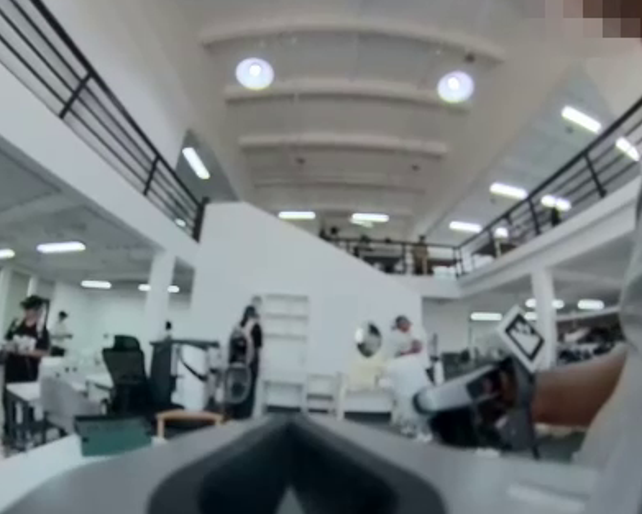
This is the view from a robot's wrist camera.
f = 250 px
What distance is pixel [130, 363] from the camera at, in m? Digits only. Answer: 1.775
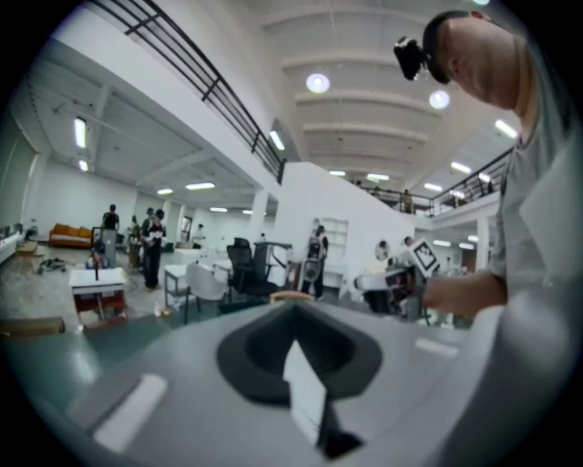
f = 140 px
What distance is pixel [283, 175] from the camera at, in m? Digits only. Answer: 4.141
